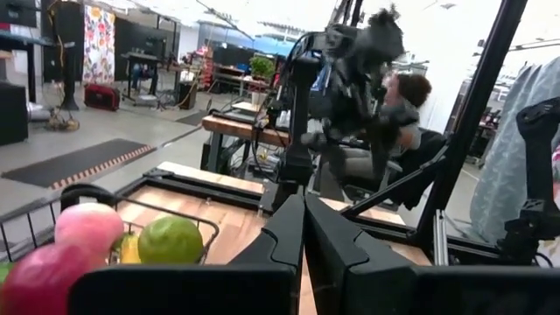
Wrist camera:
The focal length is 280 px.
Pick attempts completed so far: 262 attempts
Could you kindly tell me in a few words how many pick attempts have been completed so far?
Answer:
262 attempts
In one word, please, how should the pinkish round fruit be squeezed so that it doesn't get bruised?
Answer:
Gently
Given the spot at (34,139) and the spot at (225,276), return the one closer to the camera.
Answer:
The spot at (225,276).
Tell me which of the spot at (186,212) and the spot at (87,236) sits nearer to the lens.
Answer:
The spot at (87,236).
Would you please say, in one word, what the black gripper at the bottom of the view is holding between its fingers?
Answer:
Nothing
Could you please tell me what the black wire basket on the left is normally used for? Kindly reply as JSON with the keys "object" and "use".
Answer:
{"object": "black wire basket", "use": "holding and carrying items such as fruit"}
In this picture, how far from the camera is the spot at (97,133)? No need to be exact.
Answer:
Approx. 3.5 meters.
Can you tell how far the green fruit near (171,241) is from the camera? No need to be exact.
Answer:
Approx. 0.3 meters.
